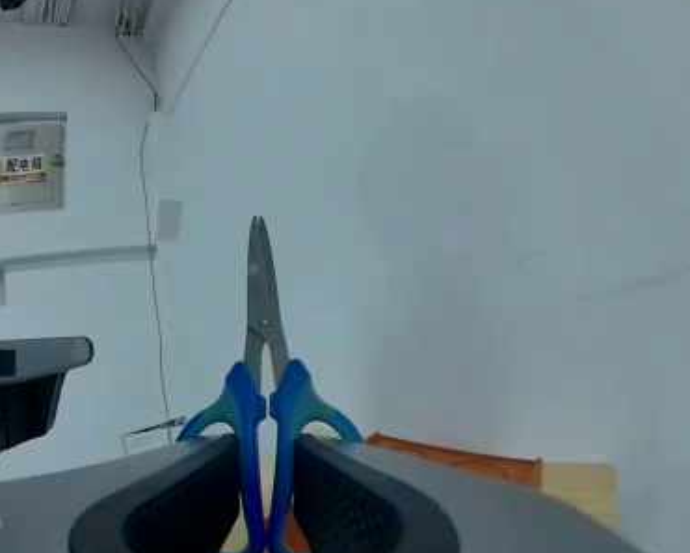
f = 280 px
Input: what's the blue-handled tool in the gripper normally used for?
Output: cutting things
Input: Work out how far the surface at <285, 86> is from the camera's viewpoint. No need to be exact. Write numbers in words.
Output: sixty-two centimetres
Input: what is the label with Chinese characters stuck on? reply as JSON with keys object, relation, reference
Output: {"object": "label with Chinese characters", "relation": "on", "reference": "electrical box door"}
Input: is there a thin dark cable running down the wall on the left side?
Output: Yes, a thin dark cable runs down the wall there.
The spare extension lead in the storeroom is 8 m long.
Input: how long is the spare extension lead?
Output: 8 m
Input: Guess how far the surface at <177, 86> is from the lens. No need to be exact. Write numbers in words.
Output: one hundred two centimetres
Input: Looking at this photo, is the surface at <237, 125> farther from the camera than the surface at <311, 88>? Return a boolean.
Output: true
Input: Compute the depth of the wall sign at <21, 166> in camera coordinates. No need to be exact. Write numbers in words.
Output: sixty-five centimetres
